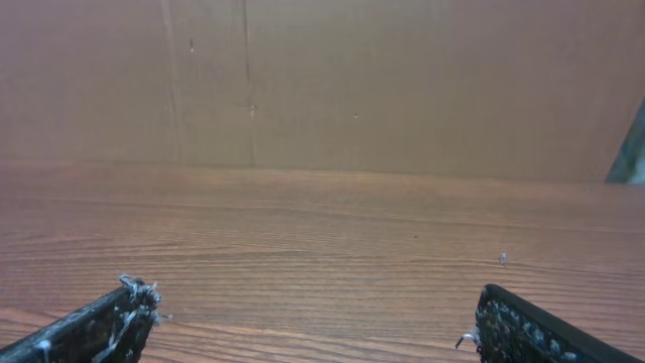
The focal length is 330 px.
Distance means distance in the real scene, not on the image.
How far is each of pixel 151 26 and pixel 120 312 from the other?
2.026 feet

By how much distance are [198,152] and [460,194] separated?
19.55 inches

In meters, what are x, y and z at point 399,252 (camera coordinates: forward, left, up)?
(0.410, -0.100, -0.091)

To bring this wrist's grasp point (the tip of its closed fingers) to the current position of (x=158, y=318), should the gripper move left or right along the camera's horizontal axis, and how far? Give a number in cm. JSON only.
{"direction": "left", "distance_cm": 15.6}

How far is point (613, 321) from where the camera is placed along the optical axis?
1.040ft

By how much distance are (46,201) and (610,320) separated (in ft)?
2.49

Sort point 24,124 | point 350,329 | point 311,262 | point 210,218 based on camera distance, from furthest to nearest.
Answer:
point 24,124
point 210,218
point 311,262
point 350,329

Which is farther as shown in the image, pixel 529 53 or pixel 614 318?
pixel 529 53

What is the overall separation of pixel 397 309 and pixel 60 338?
312mm

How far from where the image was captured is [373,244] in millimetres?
424

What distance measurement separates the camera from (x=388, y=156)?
622 millimetres

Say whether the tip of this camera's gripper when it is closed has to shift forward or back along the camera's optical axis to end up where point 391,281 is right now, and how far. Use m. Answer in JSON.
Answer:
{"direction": "forward", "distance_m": 0.268}

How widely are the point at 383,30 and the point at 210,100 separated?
1.085ft

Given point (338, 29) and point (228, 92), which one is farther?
point (228, 92)

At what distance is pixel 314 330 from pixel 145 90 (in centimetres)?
53.8

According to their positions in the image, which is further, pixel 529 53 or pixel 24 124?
pixel 24 124

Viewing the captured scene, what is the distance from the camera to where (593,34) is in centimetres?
51.4

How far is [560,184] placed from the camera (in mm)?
595

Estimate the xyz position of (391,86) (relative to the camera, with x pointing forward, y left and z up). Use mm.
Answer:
(570, -125, 163)

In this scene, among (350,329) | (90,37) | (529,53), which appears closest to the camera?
(350,329)

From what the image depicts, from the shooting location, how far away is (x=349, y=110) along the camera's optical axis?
0.59m

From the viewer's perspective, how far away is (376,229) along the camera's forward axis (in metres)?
0.46

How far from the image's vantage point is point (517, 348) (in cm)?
7.9

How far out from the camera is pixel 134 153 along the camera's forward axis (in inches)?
26.14

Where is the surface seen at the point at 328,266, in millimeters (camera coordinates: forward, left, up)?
(385, -10, -102)

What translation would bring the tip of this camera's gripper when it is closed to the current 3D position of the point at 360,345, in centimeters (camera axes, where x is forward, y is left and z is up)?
(19.5, -3.6, -11.3)

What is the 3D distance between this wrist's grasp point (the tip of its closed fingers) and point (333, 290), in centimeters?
27.0
